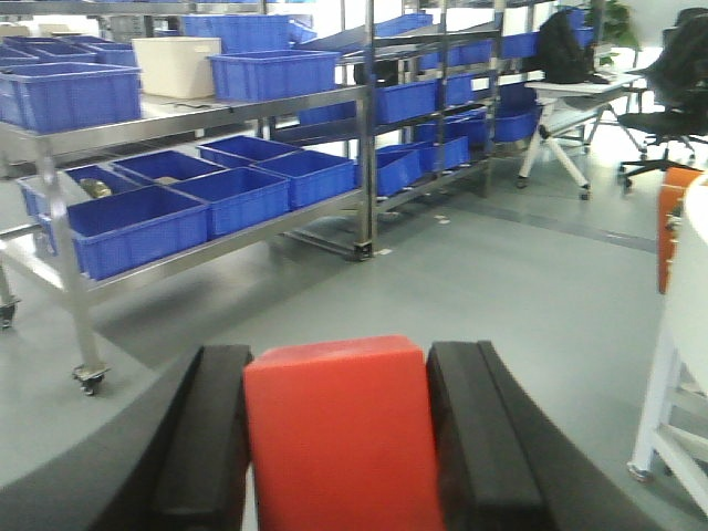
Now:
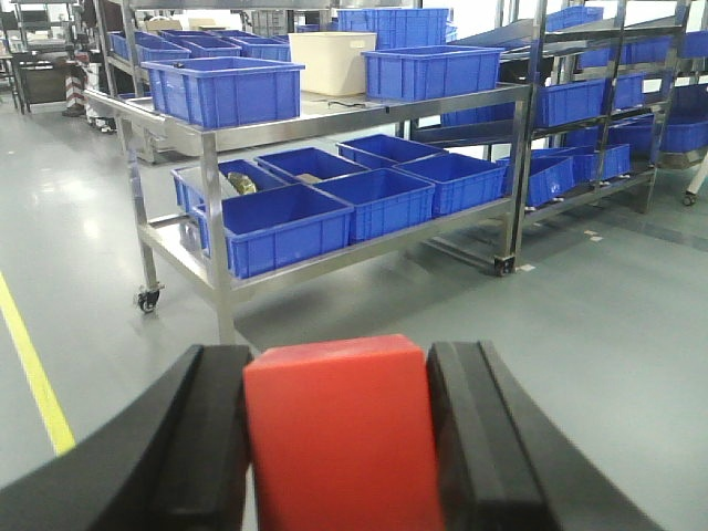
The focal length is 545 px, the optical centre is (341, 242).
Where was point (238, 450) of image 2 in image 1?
on the gripper
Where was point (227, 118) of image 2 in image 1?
[63, 122]
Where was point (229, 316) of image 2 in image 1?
[87, 320]
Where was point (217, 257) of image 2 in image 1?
[65, 260]
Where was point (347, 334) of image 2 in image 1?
[215, 327]
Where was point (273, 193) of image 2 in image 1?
[127, 195]
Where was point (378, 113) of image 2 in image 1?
[223, 113]
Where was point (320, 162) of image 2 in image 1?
[179, 164]
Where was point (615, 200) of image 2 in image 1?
[460, 187]
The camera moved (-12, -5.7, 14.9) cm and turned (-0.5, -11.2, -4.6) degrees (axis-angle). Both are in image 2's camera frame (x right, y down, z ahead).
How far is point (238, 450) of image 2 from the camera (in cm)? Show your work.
Same point in image 1: it moves with the camera, so can't triangulate
Depth ≈ 8.8 cm
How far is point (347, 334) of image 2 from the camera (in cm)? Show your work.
Same point in image 1: (215, 327)
Lens distortion: small
Without the rotation = (215, 327) rotated by (0.5, 11.2, 4.6) degrees = (318, 314)
Shift in x = 318 − 347 = -29 px
Pixels from centre = 318 − 341 = -23 px
Depth = (focal length × move right − pixels from centre × move ahead) / shift = (545 × (-12) − (-23) × 14.9) / (-29) = (-6540 − (-342.7)) / (-29) = -6197.3 / (-29) = 213.7 cm
